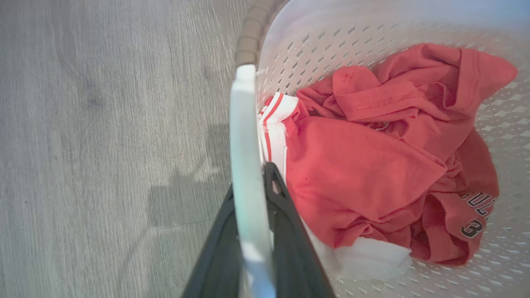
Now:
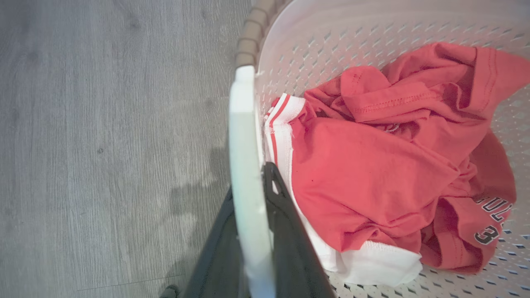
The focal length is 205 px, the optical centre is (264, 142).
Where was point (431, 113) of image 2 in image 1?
moved
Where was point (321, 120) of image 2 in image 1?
moved
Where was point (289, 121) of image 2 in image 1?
moved
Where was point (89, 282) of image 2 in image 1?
out of view
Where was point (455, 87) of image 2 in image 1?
moved
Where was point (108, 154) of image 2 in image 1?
out of view
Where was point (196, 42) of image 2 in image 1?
[198, 123]
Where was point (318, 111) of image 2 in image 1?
moved
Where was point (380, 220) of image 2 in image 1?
moved
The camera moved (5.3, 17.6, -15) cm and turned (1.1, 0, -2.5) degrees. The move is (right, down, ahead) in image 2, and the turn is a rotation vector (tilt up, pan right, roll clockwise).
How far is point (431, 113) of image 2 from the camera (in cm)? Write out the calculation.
Same point in image 1: it moved, so can't triangulate
Estimated depth ~ 17.5 cm
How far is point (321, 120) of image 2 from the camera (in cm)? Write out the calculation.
Same point in image 1: it moved, so can't triangulate
Estimated depth ~ 17.7 cm
